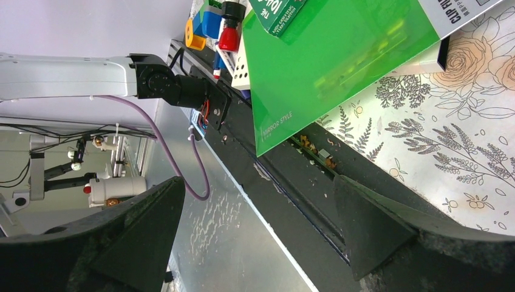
**Question:** camera to the green folder at (349, 39) distance pls
(Unit: millimetres)
**Answer:** It's about 264 mm away.

**Question:** Gripper aimed at the green folder at (349, 39), within 50 mm?
**Answer:** no

